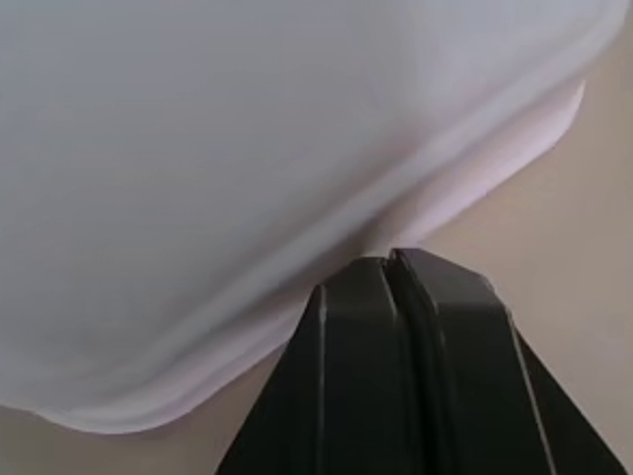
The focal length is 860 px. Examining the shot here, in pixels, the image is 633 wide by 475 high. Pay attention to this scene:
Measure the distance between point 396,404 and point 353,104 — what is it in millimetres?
37

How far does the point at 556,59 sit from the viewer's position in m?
0.091

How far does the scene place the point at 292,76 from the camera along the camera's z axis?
9.0 cm

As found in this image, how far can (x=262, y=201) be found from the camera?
84 millimetres

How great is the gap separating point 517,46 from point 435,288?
0.031 metres

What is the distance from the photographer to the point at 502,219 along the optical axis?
0.102 metres

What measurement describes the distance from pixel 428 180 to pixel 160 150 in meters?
0.028

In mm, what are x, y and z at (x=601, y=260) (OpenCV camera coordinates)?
(34, 3, 101)

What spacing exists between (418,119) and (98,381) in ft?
0.135

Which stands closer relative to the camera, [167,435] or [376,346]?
[376,346]

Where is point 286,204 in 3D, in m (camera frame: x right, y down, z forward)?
(-0.003, -0.003, 0.084)

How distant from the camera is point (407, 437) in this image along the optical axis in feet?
0.201

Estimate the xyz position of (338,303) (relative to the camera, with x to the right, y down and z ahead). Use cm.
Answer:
(0.2, 0.6, 7.4)

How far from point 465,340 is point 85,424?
0.159 feet

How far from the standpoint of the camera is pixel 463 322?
0.069m

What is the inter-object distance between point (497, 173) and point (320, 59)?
1.01 inches

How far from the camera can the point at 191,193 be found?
0.085 m

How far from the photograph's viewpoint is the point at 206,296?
8.1 cm

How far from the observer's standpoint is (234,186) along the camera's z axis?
0.085 meters
